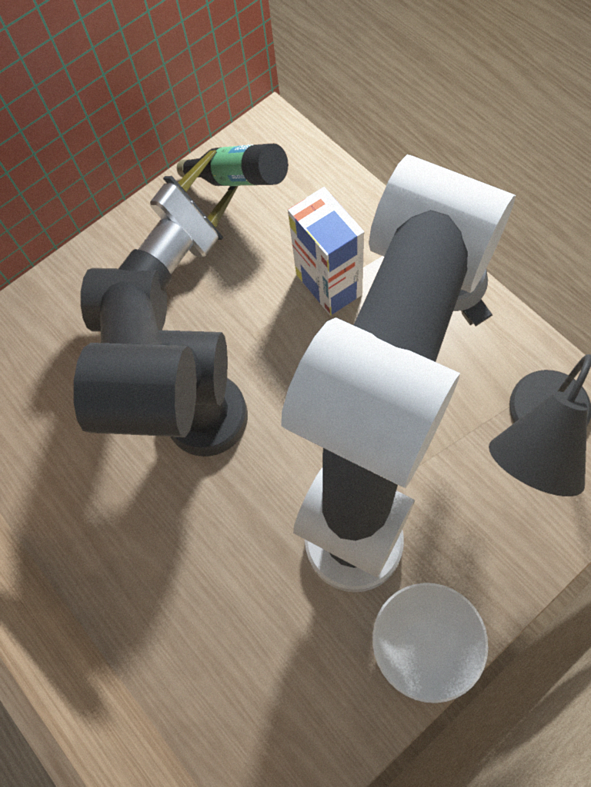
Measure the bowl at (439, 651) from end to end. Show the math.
Actual size ~ 14.5 cm
Opposite edges: (387, 600), (473, 685)
Size in the image = sqrt((473 - 387)**2 + (685 - 600)**2) = 121 px
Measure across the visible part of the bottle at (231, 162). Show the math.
Actual size ~ 5.8 cm
Opposite edges: (231, 146), (233, 185)
Size in the image = sqrt((233 - 231)**2 + (185 - 146)**2) = 39 px
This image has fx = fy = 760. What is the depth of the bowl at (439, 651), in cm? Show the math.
Distance from the camera = focal length * actual size / size in the image = 760 * 14.5 / 121 = 91.1 cm
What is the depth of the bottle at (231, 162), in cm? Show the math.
Distance from the camera = focal length * actual size / size in the image = 760 * 5.8 / 39 = 113.0 cm
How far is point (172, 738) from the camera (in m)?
0.98
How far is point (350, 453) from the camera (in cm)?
59.5
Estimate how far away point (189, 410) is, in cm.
80.2
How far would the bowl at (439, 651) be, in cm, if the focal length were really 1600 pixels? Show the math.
Distance from the camera = focal length * actual size / size in the image = 1600 * 14.5 / 121 = 191.7 cm
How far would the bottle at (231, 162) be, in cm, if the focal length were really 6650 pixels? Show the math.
Distance from the camera = focal length * actual size / size in the image = 6650 * 5.8 / 39 = 989.0 cm
